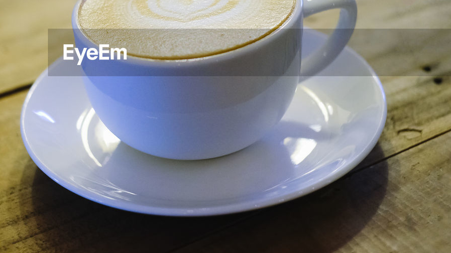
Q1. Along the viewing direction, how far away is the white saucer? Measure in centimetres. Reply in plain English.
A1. 36.4 cm, roughly.

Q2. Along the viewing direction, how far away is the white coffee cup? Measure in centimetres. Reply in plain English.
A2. 34.5 cm, roughly.

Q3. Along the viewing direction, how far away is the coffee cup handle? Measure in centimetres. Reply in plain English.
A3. 39.2 cm, roughly.

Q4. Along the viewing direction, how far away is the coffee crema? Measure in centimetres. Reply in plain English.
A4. 37.8 cm, roughly.

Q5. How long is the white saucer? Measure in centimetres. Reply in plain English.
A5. Maybe 14.7 cm.

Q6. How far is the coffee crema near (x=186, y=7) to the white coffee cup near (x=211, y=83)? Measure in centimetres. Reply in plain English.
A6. Around 4.6 cm.

